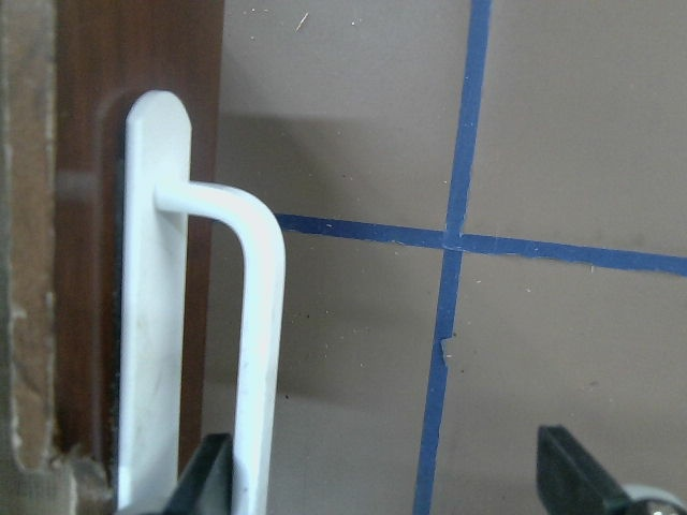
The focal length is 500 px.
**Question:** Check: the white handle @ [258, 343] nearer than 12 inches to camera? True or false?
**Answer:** true

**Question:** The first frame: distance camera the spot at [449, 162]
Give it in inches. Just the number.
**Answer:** 10.4

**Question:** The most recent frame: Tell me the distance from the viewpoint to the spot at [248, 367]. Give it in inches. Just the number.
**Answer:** 5.1

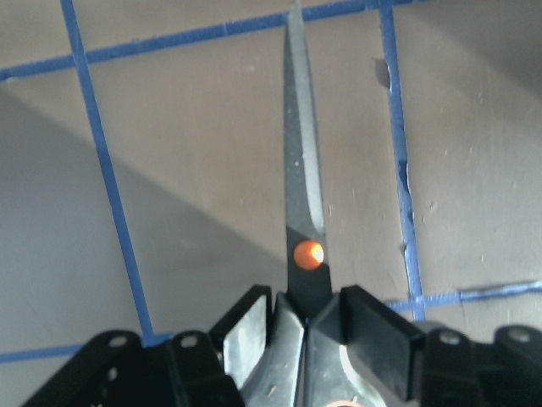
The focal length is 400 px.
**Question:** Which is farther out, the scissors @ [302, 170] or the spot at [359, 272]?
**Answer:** spot at [359, 272]

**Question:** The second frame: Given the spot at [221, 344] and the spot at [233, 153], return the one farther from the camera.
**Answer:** spot at [233, 153]

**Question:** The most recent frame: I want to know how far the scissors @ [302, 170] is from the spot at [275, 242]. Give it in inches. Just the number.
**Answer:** 7.5

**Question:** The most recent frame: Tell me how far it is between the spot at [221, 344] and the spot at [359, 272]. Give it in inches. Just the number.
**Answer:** 9.5

